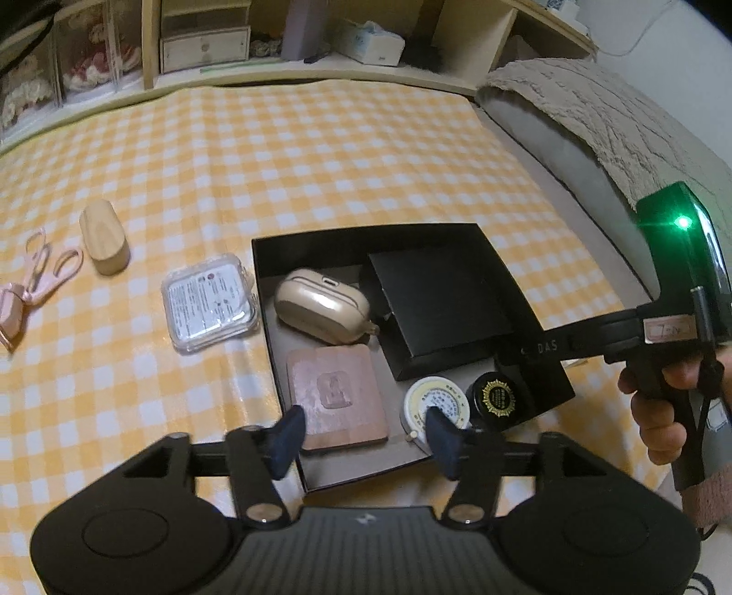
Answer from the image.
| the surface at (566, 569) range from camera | 0.039 m |
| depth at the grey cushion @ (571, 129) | 0.457 m |
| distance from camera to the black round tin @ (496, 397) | 0.256 m |
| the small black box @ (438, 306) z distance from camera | 0.257 m |
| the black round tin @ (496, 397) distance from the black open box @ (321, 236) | 0.186 m |
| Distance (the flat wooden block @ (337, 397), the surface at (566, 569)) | 0.199 m |
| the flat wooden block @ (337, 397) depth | 0.232 m |
